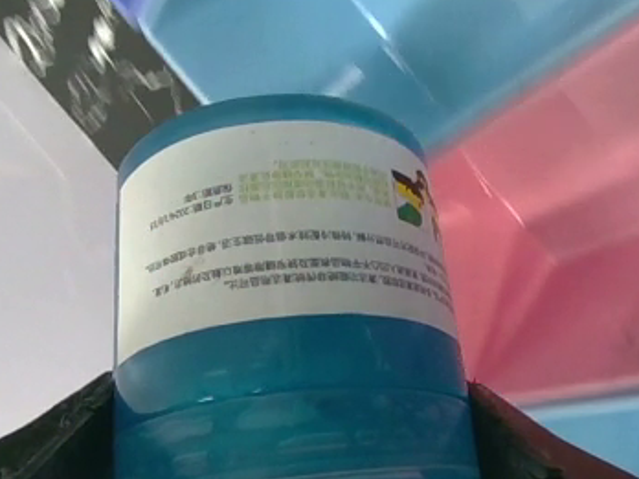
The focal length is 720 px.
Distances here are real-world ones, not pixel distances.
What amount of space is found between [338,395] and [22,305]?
322mm

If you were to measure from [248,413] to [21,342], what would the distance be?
1.026 feet

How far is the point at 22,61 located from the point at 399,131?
1.136ft

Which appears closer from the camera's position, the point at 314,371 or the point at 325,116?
the point at 314,371

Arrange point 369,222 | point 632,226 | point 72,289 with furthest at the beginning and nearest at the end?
point 72,289, point 632,226, point 369,222

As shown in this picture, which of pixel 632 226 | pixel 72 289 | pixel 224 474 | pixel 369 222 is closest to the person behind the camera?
pixel 224 474

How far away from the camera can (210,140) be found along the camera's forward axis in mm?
122

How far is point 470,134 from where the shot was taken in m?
0.240

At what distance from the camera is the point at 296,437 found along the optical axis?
0.099 meters

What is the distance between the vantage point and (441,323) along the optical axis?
12.2cm

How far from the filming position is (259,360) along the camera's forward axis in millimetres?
104

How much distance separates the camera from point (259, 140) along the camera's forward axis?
121 millimetres

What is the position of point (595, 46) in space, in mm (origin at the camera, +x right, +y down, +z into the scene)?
(75, -52, 198)

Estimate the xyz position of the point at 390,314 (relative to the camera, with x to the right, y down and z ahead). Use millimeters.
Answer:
(11, 12, 113)

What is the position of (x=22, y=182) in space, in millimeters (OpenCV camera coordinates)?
(-165, -31, 399)

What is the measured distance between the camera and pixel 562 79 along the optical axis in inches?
8.23

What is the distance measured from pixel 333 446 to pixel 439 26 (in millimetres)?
160

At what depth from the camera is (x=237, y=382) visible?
10.3 cm

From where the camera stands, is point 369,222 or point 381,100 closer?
point 369,222

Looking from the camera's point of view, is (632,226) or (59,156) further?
(59,156)

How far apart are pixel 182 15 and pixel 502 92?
0.096 metres

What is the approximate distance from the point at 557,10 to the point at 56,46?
277 millimetres

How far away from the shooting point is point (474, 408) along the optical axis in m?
0.127
